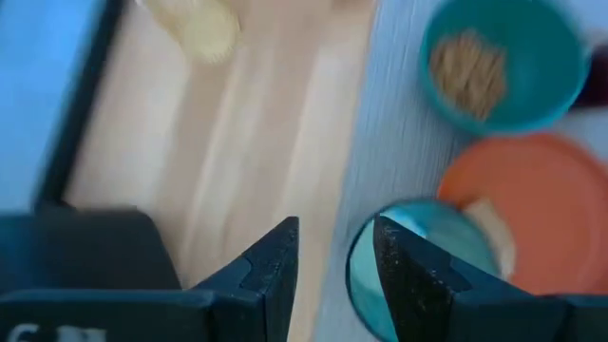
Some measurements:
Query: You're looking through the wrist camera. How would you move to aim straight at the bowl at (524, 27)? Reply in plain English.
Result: To aim the arm at the bowl at (524, 27), jog it 8.3 inches right and 3.6 inches up.
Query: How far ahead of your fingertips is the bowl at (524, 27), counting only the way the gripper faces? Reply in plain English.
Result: Along where the gripper points, the separation between its tips and the bowl at (524, 27) is 9.7 inches.
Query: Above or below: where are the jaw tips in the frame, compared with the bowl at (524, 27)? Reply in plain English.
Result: The jaw tips appear below the bowl at (524, 27) in the frame.
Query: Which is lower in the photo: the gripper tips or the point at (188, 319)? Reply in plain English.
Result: The point at (188, 319) is lower in the photo.
